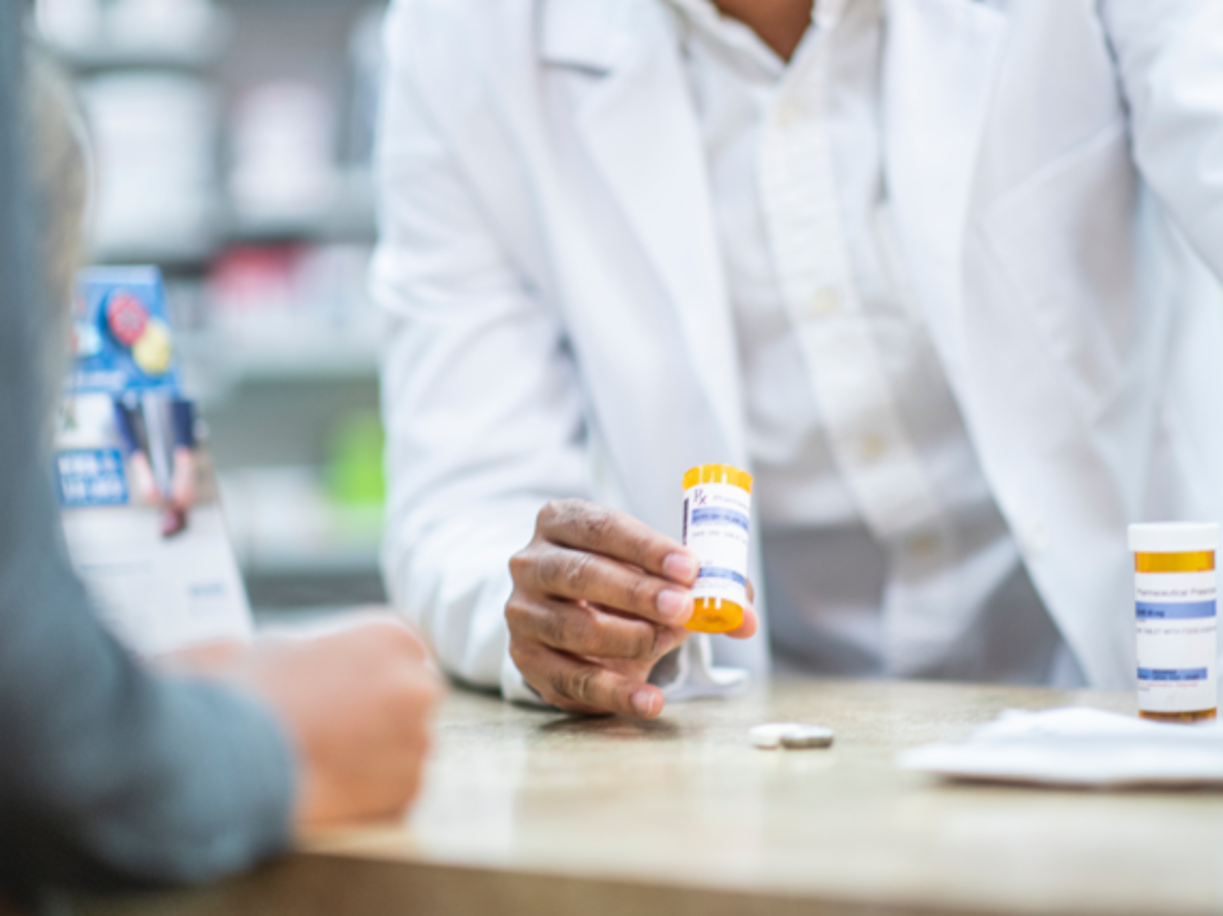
- Let me know the depth of the orange pill bottle at pixel (1176, 621). Give it in cm. A rough figure will do. Say it as you would aloud.
- Eighty-five centimetres
- is the white bottle cap more distant from the lens than the point at (479, 417)
Answer yes or no.
- No
- Identify the one closer to the camera: the point at (104, 533) or the point at (857, 659).
- The point at (104, 533)
- In this picture, how far from the camera is the point at (419, 526), in cm? A rough figure will do. Say it as you would aloud.
- One hundred eleven centimetres
- What distance is there between the orange pill bottle at pixel (1176, 621) and the point at (479, 417), in cm? A rough figure will do. Say it as you would aloud.
- Forty-three centimetres
- how far away is the white bottle cap at pixel (1174, 537) from the point at (104, 533)
Give it in cm. A rough figure will do. Say it as you would aloud.
- Fifty-one centimetres
